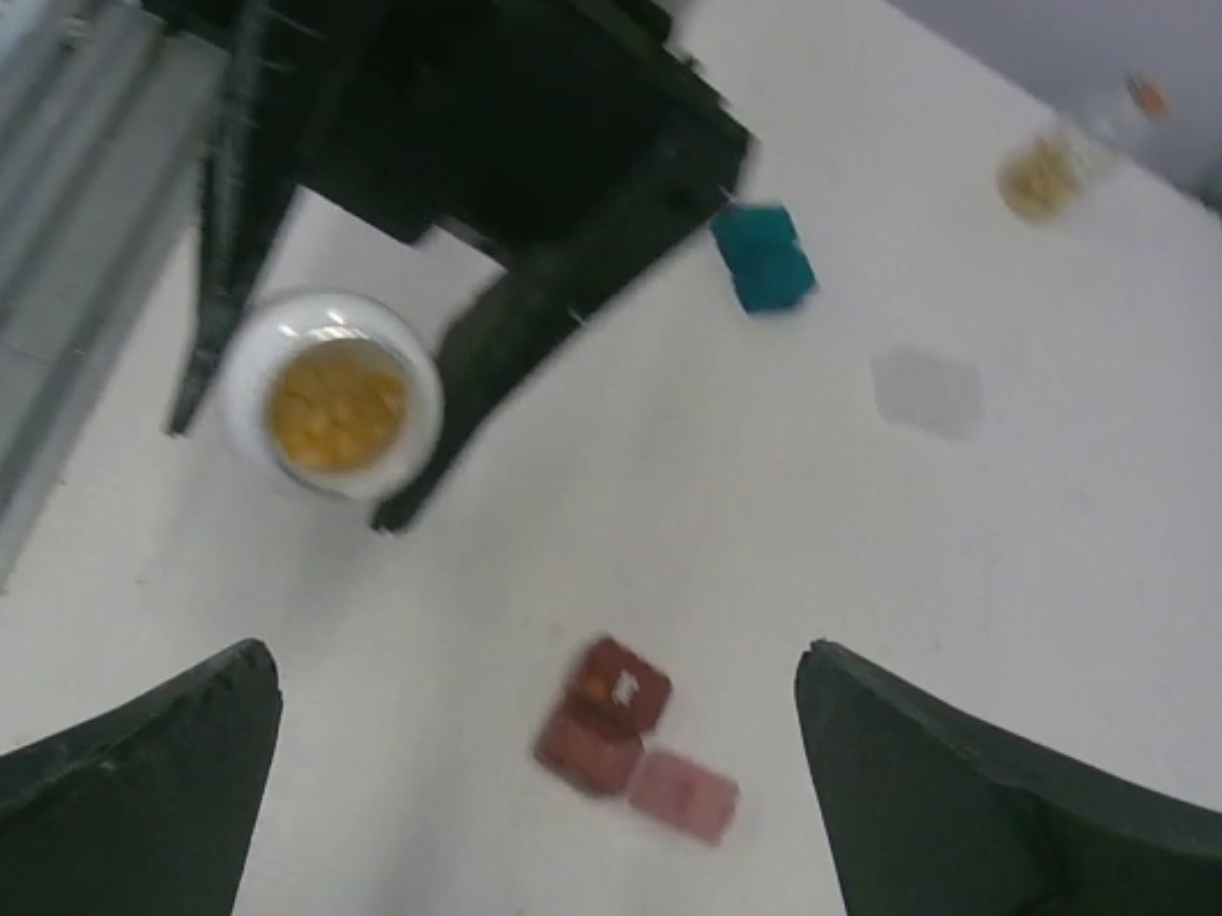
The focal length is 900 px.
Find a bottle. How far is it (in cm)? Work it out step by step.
Pixel: (1085, 143)
Edge pixels: (1057, 117), (1105, 173)
Apparent span = sqrt((1105 - 1057)^2 + (173 - 117)^2) = 74 px
Actual span ≈ 5.0 cm
Distance from the camera = focal length * actual span / apparent span = 900 * 5.0 / 74 = 60.8 cm
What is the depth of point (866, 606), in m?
0.456
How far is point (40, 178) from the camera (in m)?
0.364
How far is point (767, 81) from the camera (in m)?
0.564
